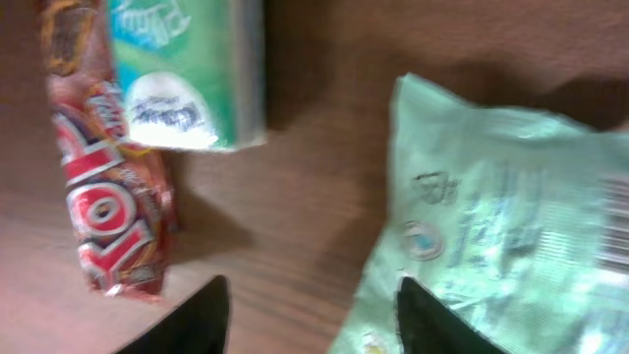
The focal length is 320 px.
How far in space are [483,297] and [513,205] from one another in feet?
0.124

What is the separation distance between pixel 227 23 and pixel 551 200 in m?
0.120

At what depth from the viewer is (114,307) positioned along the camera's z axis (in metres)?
0.204

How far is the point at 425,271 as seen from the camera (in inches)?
4.92

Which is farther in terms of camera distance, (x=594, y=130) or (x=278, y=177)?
(x=278, y=177)

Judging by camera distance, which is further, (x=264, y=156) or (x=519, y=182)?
(x=264, y=156)

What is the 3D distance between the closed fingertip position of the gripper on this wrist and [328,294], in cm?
6.3

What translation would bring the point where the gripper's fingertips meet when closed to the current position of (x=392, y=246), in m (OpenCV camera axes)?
(0.033, -0.006, 0.035)

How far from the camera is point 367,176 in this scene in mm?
132

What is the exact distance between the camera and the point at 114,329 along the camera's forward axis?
0.210 m

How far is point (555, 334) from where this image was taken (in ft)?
0.377

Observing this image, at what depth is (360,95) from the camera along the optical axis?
12.4cm

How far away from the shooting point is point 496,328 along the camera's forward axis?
12.1 cm

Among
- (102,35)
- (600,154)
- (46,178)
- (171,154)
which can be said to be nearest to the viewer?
(600,154)

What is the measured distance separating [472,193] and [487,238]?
1.7 cm

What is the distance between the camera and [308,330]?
16.3cm

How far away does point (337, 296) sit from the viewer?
0.498 ft

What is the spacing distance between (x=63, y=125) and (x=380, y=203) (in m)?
0.134

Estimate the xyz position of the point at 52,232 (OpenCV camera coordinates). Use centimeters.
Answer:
(-16.6, 3.6, 20.2)

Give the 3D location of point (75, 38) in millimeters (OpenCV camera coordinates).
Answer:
(-93, -54, 124)

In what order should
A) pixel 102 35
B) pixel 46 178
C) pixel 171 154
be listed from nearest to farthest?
pixel 102 35
pixel 171 154
pixel 46 178

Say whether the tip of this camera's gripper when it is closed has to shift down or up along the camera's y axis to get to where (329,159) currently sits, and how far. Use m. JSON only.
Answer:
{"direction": "up", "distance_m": 0.042}

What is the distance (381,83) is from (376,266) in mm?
76

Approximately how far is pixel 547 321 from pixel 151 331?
0.130 meters

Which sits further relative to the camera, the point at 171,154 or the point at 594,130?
the point at 171,154

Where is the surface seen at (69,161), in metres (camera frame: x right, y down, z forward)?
(-0.102, -0.006, 0.132)

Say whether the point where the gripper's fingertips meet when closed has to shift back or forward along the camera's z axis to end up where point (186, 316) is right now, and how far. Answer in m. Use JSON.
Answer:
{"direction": "back", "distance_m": 0.027}
